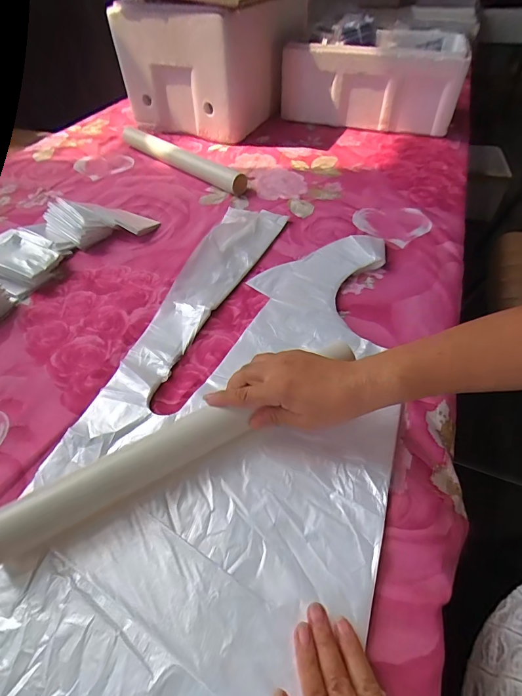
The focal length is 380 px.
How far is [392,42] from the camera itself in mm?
938

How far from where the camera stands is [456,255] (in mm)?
573

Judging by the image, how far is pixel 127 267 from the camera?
1.836ft

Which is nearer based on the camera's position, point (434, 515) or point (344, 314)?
point (434, 515)

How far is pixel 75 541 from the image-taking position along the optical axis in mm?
310

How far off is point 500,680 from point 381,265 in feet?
1.49

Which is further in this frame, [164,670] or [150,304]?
[150,304]

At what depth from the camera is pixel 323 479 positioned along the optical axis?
0.34 meters

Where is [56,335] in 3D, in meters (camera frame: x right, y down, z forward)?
(-0.255, -0.015, 0.471)

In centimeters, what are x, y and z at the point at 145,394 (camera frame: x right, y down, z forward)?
(-12.2, 4.9, 39.9)

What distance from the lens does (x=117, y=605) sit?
11.07 inches

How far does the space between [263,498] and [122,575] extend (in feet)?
0.41

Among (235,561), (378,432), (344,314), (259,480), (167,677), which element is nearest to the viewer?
(167,677)

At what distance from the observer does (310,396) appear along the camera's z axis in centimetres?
31.7

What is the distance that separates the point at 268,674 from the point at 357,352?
30.0 cm

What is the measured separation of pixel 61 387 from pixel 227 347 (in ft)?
0.62

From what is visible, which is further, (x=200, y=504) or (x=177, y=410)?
(x=177, y=410)

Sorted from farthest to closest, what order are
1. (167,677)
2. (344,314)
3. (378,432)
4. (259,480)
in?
(344,314)
(378,432)
(259,480)
(167,677)

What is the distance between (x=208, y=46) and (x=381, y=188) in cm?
42.1

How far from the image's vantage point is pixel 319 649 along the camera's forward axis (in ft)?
0.83

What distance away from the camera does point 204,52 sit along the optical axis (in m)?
0.73

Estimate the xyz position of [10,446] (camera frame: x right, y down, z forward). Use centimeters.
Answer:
(-24.6, 9.7, 37.3)

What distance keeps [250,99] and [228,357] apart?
779 mm
